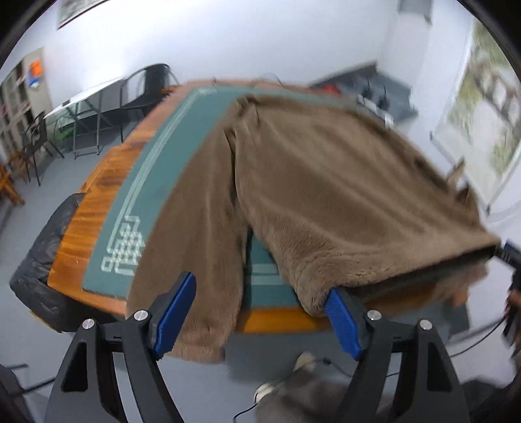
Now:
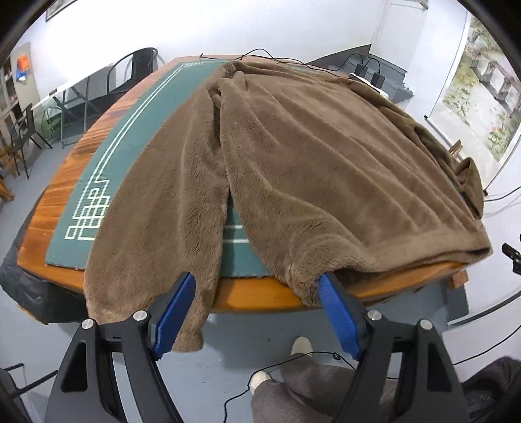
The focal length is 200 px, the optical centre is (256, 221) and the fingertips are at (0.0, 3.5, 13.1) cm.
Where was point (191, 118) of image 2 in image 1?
[213, 165]
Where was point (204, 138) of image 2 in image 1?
[224, 186]
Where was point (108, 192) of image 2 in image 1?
[140, 229]
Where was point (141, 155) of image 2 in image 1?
[169, 199]
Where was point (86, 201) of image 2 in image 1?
[118, 235]
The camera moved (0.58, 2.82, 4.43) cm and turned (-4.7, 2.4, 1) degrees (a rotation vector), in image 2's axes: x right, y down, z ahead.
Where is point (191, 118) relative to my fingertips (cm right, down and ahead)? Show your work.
In image 1: (213, 165)
Lens distortion: too large to triangulate
Depth by eye ~ 22.2 cm
Right of the camera ~ -8.3 cm
Down from the camera ~ -13.2 cm
Offset = (right, down, depth) - fingertips = (-8.3, -13.2, 22.2) - (0.0, 3.5, 13.1) = (-8.3, -16.7, 9.1) cm
Between the fingers? no
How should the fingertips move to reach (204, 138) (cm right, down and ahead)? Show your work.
In image 1: (224, 186)
Lens distortion: too large to triangulate
Depth by eye ~ 19.5 cm
Right of the camera ~ -5.5 cm
Down from the camera ~ -8.9 cm
Offset = (right, down, depth) - fingertips = (-5.5, -8.9, 19.5) - (0.0, 3.5, 13.1) = (-5.5, -12.4, 6.4) cm
Between the fingers? no
